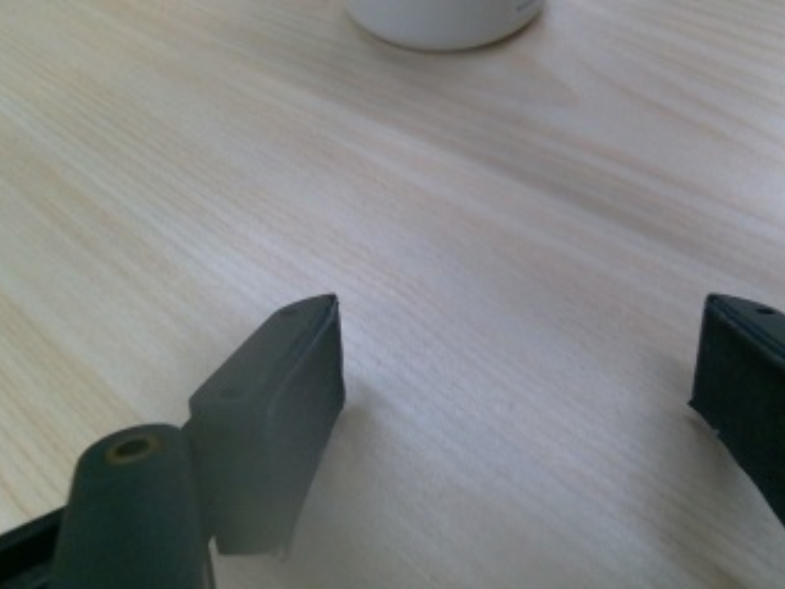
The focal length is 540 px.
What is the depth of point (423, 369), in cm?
11.6
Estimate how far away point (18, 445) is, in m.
0.110
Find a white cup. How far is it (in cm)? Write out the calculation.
Pixel: (435, 25)
Edges: (361, 25), (523, 25)
Span in pixels = 523 − 361 = 162 px
Physical span ≈ 5.1 cm
Distance from the camera = focal length × physical span / span in pixels = 540 × 5.1 / 162 = 17.0 cm
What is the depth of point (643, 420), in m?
0.109
